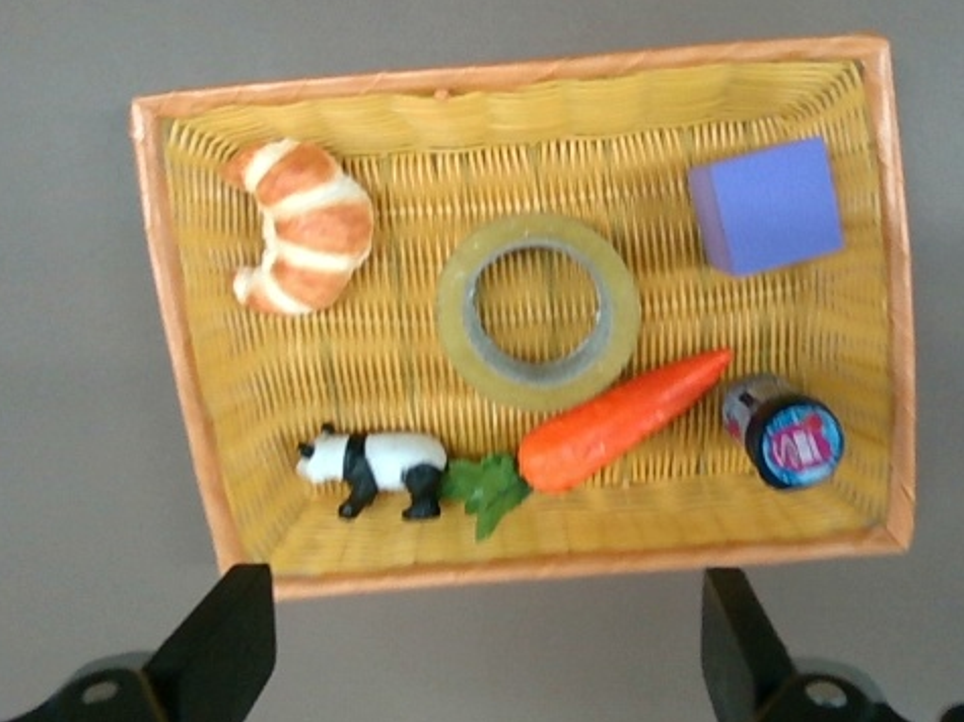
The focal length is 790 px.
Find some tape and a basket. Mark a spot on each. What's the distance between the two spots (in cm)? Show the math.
Tape: pixel (559, 384), depth: about 44.8 cm
Basket: pixel (595, 138), depth: about 46.4 cm
Offset in the image plane: about 14.5 cm
Depth offset = 46.4 - 44.8 = 1.6 cm
Total distance = sqrt(offset in the image plane^2 + depth offset^2) = sqrt(14.5^2 + 1.6^2) = 14.6 cm
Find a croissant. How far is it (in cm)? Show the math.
Location: (315, 209)
Opposite edges: (293, 141), (308, 311)
Apparent size = sqrt((308 - 293)^2 + (311 - 141)^2) = 171 px
True size: about 9.3 cm
Depth = focal length * true size / apparent size = 790 * 9.3 / 171 = 43.0 cm
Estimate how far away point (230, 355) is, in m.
0.456
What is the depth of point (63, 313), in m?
0.480
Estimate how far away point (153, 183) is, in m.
0.413
